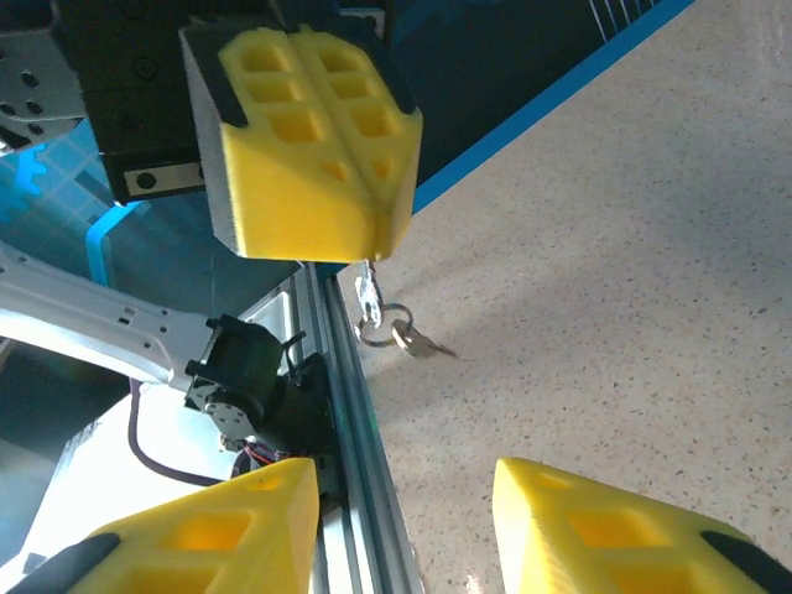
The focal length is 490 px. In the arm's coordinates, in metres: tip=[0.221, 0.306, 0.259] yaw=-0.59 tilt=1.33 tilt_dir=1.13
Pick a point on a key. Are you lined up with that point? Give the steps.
Key: at (418, 345)
Where the gripper would land if lowered straight down: below the image
Error right in the image ≈ -0.135 m
Error up in the image ≈ 0.288 m
Image right, in the arm's axes = (cos(yaw), sin(yaw)) = (cos(-0.59), sin(-0.59)) = (0.831, -0.556)
Image up, in the arm's axes = (-sin(yaw), cos(yaw)) = (0.556, 0.831)
Move = error right × image right + error up × image up = -0.135 × (0.831, -0.556) + 0.288 × (0.556, 0.831) = (0.048, 0.314) m
Target = tip + move = (0.221, 0.306) + (0.048, 0.314) = (0.269, 0.620) m
Distance to move = √(0.048² + 0.314²) = 0.318 m
Lined up (within 0.02 m)? 0.318 ≥ 0.02, so no
